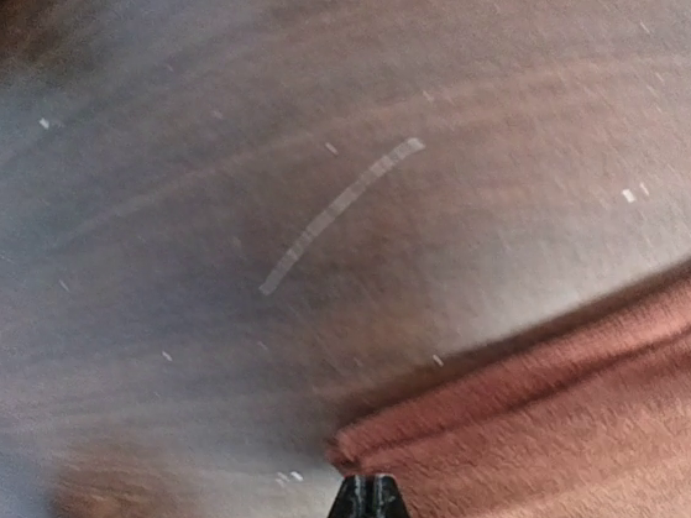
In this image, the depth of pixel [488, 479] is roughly 4 inches.
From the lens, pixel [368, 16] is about 4 inches away.
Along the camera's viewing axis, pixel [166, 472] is 5 inches out.
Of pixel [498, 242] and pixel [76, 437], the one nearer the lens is pixel [498, 242].
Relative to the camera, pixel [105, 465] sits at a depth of 5 inches.
